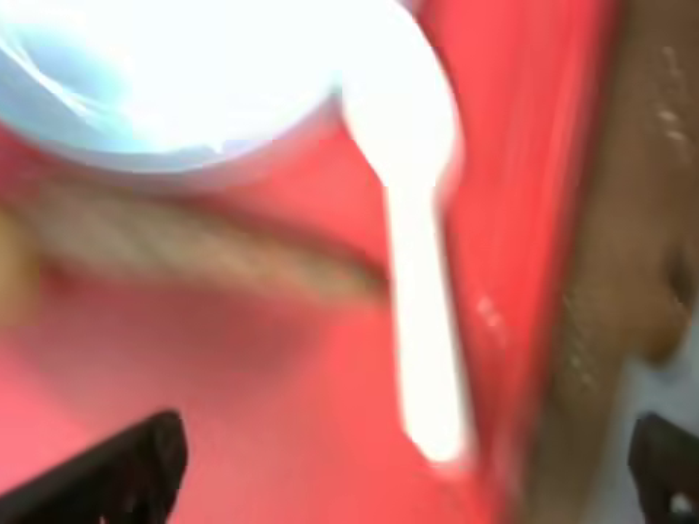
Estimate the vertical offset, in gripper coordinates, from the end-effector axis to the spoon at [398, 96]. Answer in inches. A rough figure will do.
2 up

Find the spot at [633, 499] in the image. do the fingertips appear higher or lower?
Higher.

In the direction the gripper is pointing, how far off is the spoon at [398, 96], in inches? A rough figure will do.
4

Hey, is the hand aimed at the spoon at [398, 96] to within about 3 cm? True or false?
False.

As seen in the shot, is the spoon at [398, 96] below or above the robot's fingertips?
Above.

